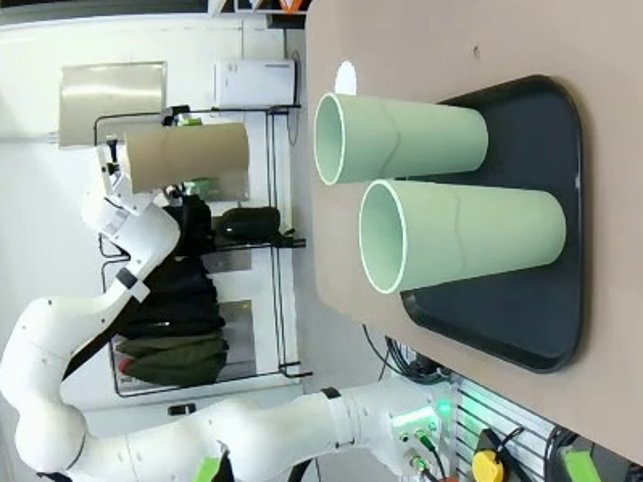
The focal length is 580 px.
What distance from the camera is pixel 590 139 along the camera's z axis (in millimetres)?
428

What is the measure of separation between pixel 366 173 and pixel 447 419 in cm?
56.2

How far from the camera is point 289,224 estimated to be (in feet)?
13.803

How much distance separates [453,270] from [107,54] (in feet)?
13.600

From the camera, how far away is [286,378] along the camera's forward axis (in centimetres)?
417.8

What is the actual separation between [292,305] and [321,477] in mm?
1402

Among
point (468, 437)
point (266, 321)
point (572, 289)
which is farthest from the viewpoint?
point (266, 321)

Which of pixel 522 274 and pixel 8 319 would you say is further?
pixel 8 319

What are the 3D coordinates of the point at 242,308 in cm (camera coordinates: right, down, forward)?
(-56.0, 46.9, 408.6)

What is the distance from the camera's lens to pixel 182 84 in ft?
13.421

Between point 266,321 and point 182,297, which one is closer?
point 182,297

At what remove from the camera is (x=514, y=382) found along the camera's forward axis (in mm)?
543

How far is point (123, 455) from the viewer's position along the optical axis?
879 mm

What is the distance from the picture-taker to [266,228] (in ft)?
12.908

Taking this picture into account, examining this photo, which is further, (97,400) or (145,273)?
(97,400)

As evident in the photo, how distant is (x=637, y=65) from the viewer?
37.1cm

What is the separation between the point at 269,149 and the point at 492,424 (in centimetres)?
353.8

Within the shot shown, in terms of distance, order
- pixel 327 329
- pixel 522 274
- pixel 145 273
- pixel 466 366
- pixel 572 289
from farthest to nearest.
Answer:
pixel 327 329 → pixel 145 273 → pixel 466 366 → pixel 522 274 → pixel 572 289

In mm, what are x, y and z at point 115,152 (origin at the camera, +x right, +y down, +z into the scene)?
(-316, -139, 855)

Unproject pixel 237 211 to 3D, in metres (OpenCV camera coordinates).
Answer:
(-0.567, -0.200, 3.937)

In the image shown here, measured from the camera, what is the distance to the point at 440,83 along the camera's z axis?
2.122 ft

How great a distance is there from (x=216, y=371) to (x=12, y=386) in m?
3.115

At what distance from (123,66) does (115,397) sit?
2.360 meters
